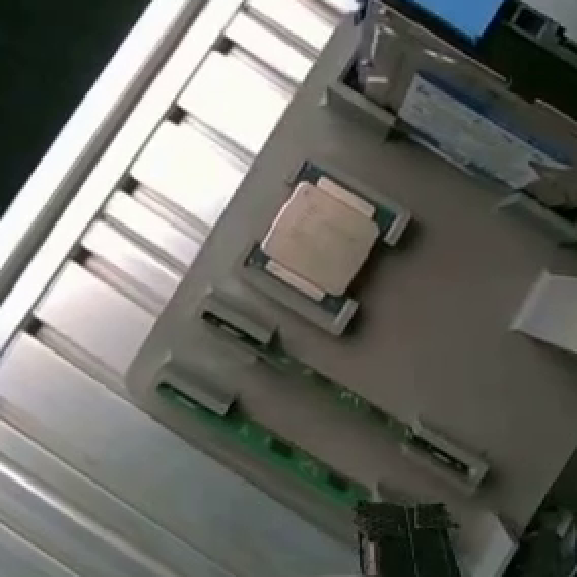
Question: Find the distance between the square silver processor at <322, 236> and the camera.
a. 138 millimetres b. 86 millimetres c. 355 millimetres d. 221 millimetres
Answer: c. 355 millimetres

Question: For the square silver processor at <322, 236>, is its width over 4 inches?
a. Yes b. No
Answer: b. No

